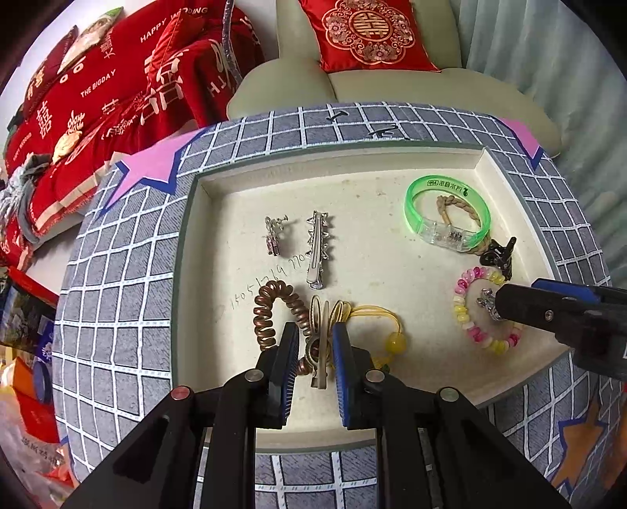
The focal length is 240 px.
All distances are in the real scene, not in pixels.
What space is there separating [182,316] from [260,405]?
10.4 centimetres

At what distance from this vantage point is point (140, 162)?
0.269m

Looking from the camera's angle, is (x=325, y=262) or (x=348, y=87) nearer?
(x=325, y=262)

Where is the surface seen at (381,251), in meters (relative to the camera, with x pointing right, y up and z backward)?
(0.048, 0.012, -0.174)

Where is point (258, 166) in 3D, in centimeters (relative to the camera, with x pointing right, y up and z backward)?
(-4.9, 8.6, -18.9)

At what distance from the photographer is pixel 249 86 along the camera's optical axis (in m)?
0.432

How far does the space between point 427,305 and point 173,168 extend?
1.027 feet

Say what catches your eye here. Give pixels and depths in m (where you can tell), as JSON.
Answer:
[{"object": "cream tray", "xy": [243, 219], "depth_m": 0.196}, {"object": "brown coil hair tie", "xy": [274, 309]}, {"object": "bead", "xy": [394, 345], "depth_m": 0.139}, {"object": "silver barrette", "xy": [319, 251], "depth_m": 0.171}, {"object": "beige hair clip", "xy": [322, 345], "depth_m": 0.140}]

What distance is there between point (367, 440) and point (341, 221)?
0.503 ft

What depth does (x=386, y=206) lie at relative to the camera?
191mm

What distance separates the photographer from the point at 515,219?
16.6 cm

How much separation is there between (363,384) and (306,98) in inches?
20.70

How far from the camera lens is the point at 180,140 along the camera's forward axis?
276mm

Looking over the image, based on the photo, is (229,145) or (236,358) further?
(229,145)

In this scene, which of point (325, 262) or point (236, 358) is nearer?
point (236, 358)

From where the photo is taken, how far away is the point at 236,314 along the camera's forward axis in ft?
0.531

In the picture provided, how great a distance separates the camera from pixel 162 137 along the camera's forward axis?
0.550m

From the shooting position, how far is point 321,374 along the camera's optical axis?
133 mm
